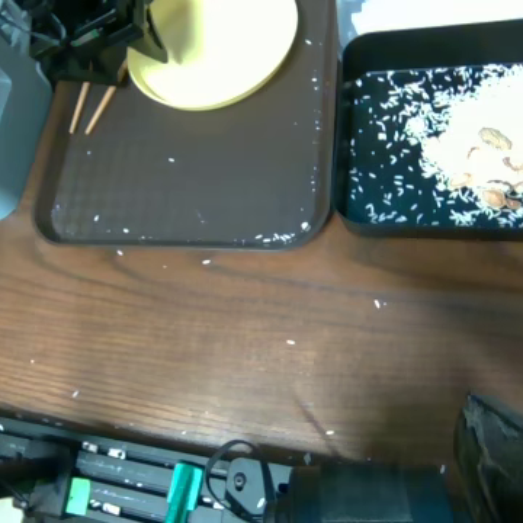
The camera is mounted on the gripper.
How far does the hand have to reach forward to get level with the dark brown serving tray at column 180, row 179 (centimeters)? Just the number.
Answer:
37.8
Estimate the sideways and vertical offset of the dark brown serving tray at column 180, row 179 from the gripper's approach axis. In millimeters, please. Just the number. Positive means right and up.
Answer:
(-37, -49)
